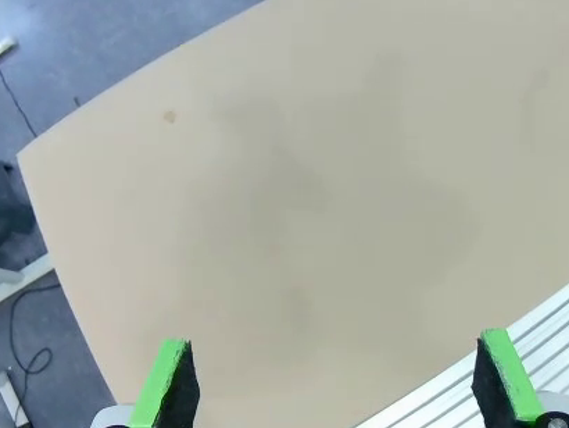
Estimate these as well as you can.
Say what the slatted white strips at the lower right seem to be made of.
Metal, probably aluminium
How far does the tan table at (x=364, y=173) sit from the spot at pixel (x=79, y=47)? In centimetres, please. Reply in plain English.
Roughly 160.0 cm in a straight line.
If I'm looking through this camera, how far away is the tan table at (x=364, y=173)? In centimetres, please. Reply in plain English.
66.9 cm.
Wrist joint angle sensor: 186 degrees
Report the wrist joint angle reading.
186 degrees
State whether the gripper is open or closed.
The gripper is open, with its two fingers spread wide apart.
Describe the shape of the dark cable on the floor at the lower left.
Curved, with a small loop
